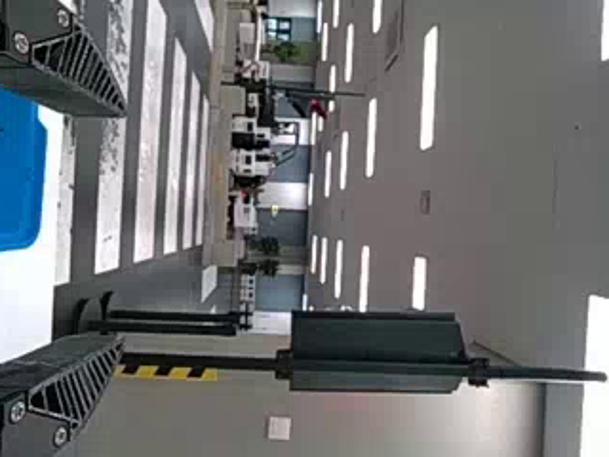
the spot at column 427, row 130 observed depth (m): 4.33
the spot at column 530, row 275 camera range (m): 2.63
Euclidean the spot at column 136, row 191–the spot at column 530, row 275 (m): 2.68
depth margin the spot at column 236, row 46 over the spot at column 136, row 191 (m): 3.67
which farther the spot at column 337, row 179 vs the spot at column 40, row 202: spot at column 337, row 179
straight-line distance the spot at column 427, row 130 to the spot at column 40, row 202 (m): 4.35
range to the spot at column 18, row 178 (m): 0.35
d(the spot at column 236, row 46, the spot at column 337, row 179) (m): 3.01
